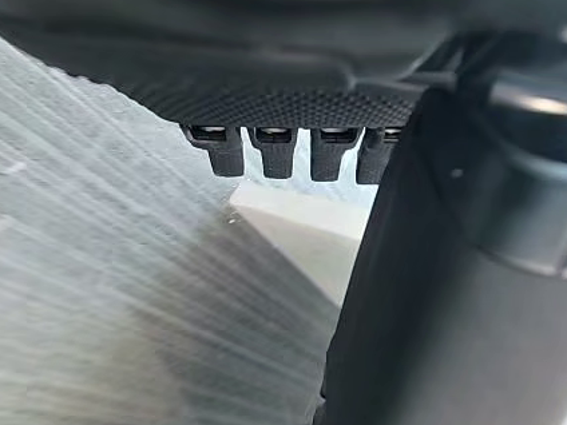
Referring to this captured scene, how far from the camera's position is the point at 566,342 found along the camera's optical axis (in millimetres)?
38

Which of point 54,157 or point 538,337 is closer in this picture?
point 538,337

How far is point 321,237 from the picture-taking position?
26.21 inches

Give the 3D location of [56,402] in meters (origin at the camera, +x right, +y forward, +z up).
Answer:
(-0.363, 0.636, -0.307)

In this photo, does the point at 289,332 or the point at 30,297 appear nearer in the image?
the point at 30,297

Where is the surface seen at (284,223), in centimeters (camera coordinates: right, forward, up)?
(0.4, 72.4, -2.2)

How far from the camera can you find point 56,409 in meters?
0.637

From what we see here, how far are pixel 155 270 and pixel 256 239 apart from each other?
23.7 cm

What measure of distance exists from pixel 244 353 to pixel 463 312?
0.941m

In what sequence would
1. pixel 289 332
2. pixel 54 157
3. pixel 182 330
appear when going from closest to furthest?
pixel 54 157 → pixel 182 330 → pixel 289 332

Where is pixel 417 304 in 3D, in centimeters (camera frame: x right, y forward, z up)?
(1.5, 4.3, -1.0)

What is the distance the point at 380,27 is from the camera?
0.145 feet

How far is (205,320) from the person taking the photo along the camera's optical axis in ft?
2.682

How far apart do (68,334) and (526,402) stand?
2.347 ft

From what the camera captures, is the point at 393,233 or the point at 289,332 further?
the point at 289,332

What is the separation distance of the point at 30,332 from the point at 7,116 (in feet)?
0.993

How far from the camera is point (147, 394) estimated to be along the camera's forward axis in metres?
0.754

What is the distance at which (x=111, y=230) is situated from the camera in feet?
2.139

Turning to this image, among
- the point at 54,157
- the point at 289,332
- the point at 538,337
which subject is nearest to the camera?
the point at 538,337

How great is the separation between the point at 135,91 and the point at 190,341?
2.620 ft

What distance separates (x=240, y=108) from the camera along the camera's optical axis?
7.8 centimetres

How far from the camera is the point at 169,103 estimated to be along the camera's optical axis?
0.079 m
